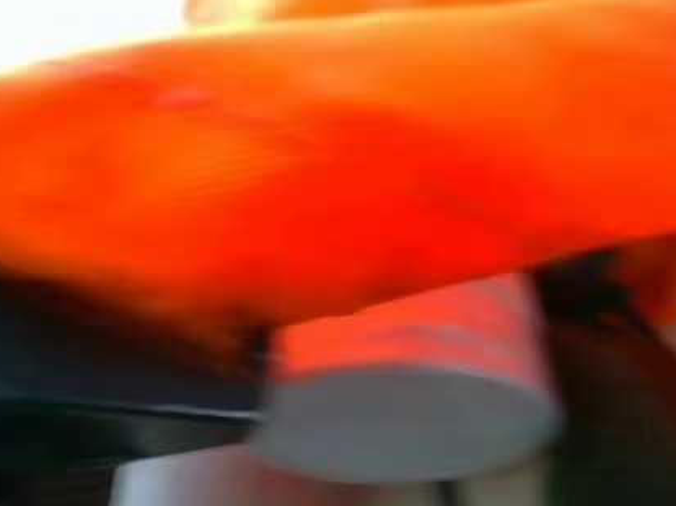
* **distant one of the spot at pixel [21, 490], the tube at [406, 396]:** The tube at [406, 396].
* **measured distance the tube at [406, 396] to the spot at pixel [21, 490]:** 4.3cm.
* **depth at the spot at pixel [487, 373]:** 7.3cm.
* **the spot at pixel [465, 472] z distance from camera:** 8.5cm.
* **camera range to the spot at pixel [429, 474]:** 8.6cm.
